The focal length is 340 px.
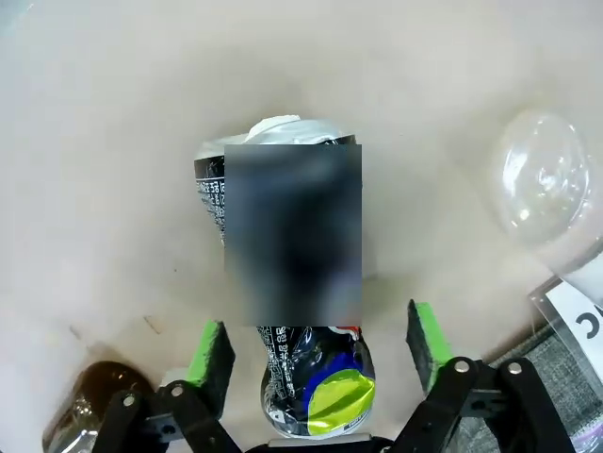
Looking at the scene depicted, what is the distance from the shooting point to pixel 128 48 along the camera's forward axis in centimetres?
12.2

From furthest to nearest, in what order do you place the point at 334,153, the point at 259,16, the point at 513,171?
the point at 513,171 > the point at 259,16 > the point at 334,153

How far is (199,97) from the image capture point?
0.132 meters

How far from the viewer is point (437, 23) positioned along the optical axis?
0.125 metres

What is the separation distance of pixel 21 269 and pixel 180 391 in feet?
0.469

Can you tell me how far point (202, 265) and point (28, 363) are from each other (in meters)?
0.169

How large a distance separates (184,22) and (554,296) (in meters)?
0.249

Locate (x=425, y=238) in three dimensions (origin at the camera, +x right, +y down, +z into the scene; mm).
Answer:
(60, 3, 158)

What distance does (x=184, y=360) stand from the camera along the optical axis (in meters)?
0.175

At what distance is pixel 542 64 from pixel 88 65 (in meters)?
0.223

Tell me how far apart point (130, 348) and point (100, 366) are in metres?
0.025

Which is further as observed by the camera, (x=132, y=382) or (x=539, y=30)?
(x=132, y=382)

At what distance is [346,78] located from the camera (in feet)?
0.436

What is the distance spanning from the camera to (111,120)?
132 mm

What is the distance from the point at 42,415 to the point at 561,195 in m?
0.404

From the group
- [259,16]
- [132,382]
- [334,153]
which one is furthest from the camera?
[132,382]

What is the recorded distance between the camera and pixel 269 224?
99 millimetres

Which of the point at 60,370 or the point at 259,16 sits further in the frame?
the point at 60,370

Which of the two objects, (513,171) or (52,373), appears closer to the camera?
(513,171)

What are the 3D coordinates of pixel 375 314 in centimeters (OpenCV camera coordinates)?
(3.8, 4.3, 17.1)

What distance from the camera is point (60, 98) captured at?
0.411 feet

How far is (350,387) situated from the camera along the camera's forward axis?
5.07 inches

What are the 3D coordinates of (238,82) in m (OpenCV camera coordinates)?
(-0.026, -0.062, 0.131)
